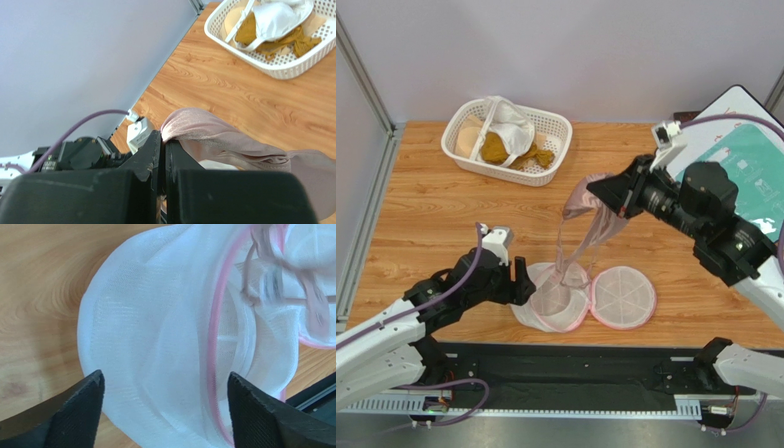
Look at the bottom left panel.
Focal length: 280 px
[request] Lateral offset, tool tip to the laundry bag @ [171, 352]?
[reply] Right by 0.4 cm.
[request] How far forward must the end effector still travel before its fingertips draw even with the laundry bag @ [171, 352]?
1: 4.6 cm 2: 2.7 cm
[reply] 1: 4.6 cm
